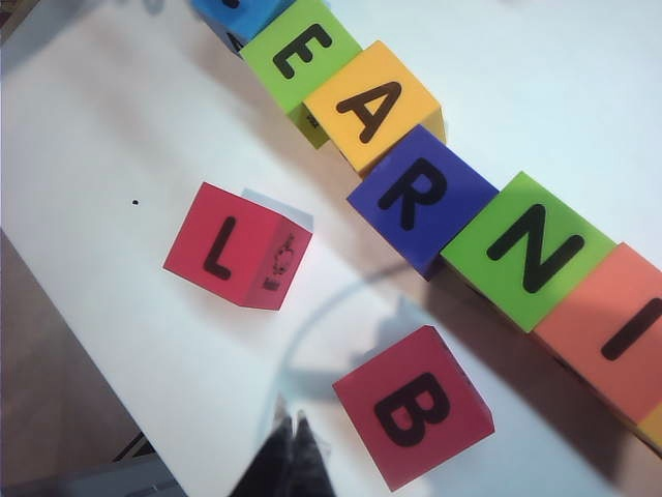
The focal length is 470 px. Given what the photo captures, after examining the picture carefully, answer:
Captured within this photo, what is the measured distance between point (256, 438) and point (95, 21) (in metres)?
0.325

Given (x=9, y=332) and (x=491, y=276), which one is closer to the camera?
(x=491, y=276)

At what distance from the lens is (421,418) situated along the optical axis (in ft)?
0.659

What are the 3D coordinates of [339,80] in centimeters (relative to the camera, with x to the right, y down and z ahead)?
(0.1, -8.2, 23.2)

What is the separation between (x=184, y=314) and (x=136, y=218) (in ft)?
0.251

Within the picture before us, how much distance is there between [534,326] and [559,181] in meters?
0.094

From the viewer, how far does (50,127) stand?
13.93 inches

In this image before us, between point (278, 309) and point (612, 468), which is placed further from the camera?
point (278, 309)

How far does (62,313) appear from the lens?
32.4 centimetres

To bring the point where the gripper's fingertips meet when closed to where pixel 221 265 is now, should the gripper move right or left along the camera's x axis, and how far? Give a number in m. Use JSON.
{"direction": "left", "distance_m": 0.049}

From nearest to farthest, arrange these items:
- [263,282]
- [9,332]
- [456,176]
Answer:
1. [456,176]
2. [263,282]
3. [9,332]

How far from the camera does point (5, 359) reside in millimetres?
1286

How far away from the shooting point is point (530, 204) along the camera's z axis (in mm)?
202

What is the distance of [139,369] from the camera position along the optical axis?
299 millimetres

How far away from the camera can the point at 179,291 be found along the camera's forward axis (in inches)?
11.83

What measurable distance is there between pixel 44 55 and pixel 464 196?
0.350m

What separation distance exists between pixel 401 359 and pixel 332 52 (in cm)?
15.4

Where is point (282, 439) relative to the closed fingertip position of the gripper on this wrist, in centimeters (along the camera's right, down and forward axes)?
(-0.2, 0.1, -0.3)

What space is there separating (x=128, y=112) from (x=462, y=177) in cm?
24.7

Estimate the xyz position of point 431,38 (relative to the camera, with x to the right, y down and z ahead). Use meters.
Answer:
(0.056, -0.124, 0.281)

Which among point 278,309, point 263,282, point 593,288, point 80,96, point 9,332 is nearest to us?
point 593,288

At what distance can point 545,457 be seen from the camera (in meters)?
0.230

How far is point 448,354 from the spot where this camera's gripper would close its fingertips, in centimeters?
13.3

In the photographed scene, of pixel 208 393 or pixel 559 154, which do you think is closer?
pixel 559 154

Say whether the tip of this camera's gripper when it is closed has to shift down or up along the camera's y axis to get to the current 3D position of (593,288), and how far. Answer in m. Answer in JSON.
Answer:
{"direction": "up", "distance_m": 0.020}

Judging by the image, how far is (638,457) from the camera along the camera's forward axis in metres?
0.219

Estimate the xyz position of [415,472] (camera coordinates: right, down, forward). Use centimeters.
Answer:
(3.3, 9.5, 19.8)
